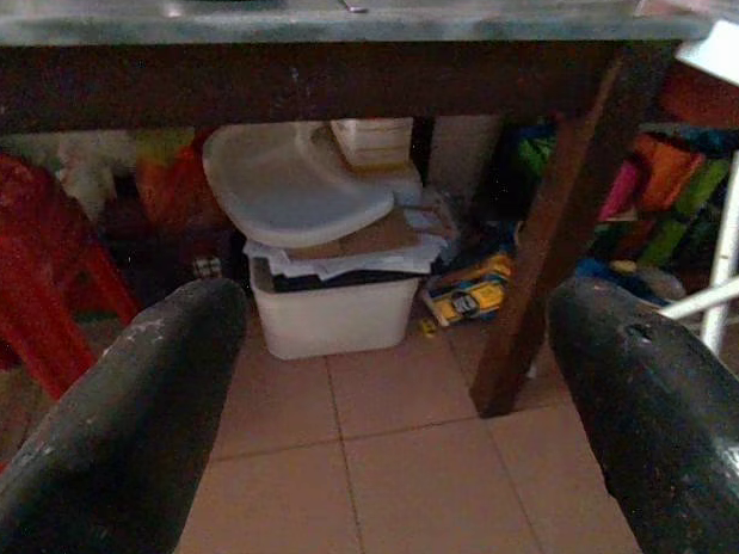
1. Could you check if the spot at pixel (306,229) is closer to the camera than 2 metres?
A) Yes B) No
A) Yes
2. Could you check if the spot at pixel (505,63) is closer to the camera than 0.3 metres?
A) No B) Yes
A) No
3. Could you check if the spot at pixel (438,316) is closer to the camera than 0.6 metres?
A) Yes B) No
B) No
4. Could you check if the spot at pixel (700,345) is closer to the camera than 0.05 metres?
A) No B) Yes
A) No
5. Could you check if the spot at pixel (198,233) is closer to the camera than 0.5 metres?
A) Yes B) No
B) No
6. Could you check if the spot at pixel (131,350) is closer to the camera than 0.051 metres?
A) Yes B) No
B) No
